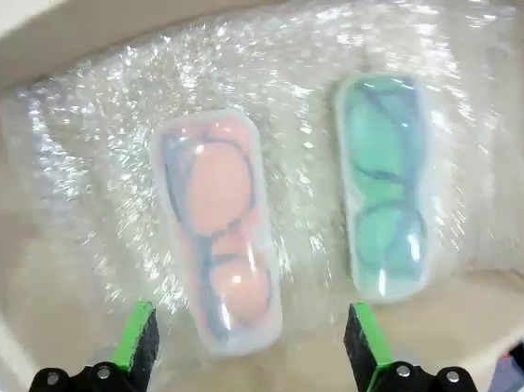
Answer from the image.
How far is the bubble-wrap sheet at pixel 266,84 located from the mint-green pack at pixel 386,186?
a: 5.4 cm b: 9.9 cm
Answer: b: 9.9 cm
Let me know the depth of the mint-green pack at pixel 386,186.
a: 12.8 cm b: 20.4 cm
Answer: b: 20.4 cm
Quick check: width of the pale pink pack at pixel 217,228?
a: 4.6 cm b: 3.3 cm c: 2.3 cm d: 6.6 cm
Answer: d: 6.6 cm
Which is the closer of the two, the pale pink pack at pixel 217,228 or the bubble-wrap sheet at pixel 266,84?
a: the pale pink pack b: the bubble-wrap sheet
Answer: b: the bubble-wrap sheet
